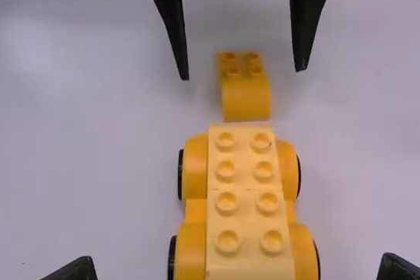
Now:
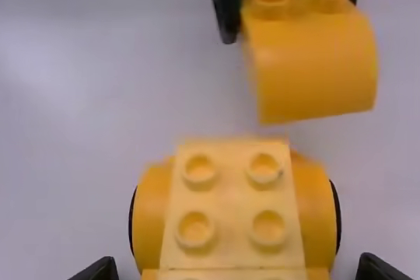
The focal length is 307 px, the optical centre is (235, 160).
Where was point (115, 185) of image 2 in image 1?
[150, 161]
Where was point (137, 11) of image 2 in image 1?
[154, 25]
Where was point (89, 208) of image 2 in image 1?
[133, 175]
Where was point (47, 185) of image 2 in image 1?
[100, 158]
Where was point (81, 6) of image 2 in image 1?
[106, 16]
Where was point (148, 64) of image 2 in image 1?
[167, 73]
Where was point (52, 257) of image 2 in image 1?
[111, 206]
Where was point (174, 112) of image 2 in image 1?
[190, 112]
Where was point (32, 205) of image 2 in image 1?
[90, 171]
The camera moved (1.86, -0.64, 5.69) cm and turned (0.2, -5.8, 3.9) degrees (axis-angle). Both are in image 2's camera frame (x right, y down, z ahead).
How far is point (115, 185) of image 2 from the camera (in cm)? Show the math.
Match in image 1: (150, 161)
Lens distortion: small
Corrected for the turn = (150, 161) rotated by (-0.2, 5.8, -3.9) degrees = (183, 167)
Parallax in x = 183 - 115 = 68 px
Pixels from centre = 183 - 235 = -52 px
Depth = (focal length * move right - pixels from centre * move ahead) / parallax = (307 * 1.86 - (-52) * 5.69) / 68 = (571.02 - (-295.88)) / 68 = 866.9 / 68 = 12.7 cm
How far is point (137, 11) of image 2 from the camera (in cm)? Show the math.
Match in image 1: (154, 25)
Lens distortion: small
Corrected for the turn = (154, 25) rotated by (-0.2, 5.8, -3.9) degrees = (178, 34)
Parallax in x = 178 - 137 = 41 px
Pixels from centre = 178 - 235 = -57 px
Depth = (focal length * move right - pixels from centre * move ahead) / parallax = (307 * 1.86 - (-57) * 5.69) / 41 = (571.02 - (-324.33)) / 41 = 895.35 / 41 = 21.8 cm
